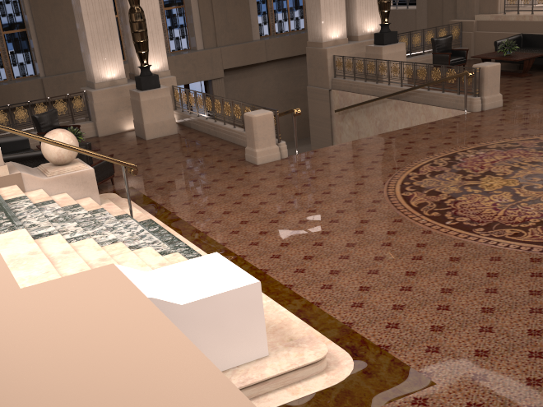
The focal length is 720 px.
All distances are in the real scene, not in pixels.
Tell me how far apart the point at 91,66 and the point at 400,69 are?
7123 millimetres

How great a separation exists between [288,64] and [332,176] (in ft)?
51.1

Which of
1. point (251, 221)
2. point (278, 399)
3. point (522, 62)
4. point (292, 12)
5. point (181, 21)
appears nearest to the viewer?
point (278, 399)

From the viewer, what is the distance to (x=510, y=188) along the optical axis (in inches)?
384

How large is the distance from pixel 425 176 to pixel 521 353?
202 inches

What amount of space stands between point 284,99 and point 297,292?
19558 millimetres

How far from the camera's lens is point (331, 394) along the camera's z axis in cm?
545

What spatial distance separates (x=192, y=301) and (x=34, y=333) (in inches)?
46.8

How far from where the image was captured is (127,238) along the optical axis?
26.2 feet

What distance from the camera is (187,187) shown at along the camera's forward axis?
37.3 ft

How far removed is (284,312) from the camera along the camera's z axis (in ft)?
22.5

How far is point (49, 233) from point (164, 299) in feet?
8.08

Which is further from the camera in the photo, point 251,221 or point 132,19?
point 132,19

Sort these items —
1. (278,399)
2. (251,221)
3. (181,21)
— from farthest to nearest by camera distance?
(181,21)
(251,221)
(278,399)

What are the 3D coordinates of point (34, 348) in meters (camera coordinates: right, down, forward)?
(-1.53, 0.93, 4.53)

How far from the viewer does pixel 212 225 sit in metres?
9.51

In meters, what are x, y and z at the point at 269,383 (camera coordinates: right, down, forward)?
(-0.01, 1.40, 5.53)

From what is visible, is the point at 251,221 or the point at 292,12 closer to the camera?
the point at 251,221

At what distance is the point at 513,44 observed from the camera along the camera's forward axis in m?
17.4

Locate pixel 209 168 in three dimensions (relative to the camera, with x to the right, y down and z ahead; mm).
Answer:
(-1054, -588, 12379)

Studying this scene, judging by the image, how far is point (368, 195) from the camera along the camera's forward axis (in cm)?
1008

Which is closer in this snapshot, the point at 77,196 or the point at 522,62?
the point at 77,196

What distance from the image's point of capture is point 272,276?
772 centimetres
